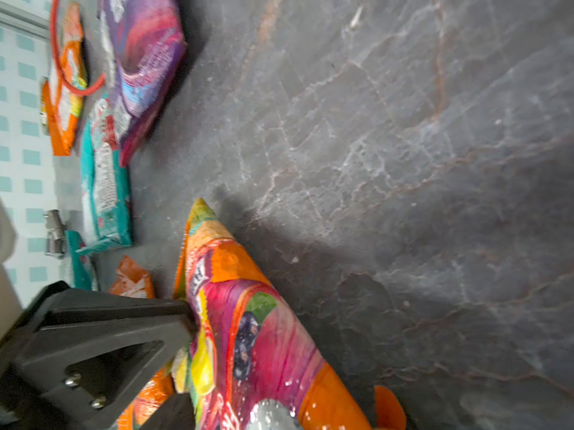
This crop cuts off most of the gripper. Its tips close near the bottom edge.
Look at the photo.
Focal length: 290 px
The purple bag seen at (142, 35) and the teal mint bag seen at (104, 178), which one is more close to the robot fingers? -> The purple bag
